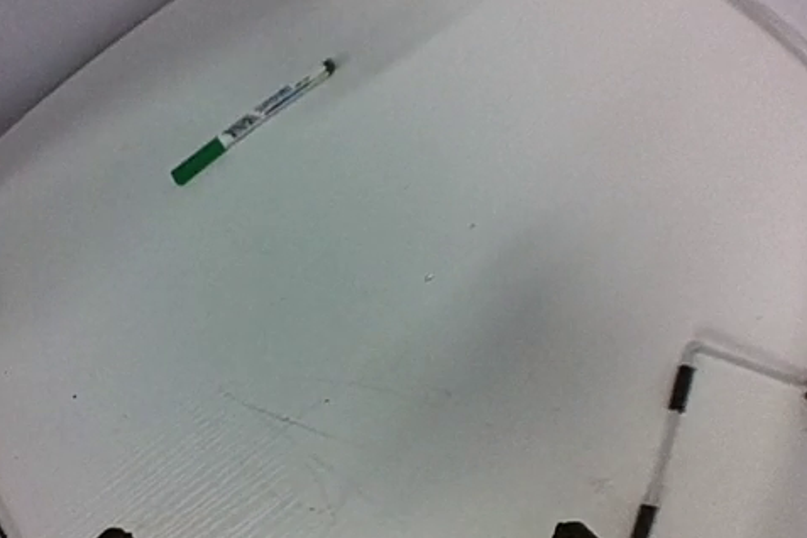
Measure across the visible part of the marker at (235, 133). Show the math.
True span ≈ 14.5 cm
Edges: (174, 180), (334, 61)
Span in pixels = √((334 - 174)² + (180 - 61)²) = 199 px
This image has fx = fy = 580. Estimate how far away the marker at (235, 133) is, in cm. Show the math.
Depth = focal length × true span / span in pixels = 580 × 14.5 / 199 = 42.3 cm
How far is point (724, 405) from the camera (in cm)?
29.4
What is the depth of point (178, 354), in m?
0.35
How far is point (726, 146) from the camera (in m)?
0.35
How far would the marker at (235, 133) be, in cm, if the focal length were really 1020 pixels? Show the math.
Depth = focal length × true span / span in pixels = 1020 × 14.5 / 199 = 74.3 cm
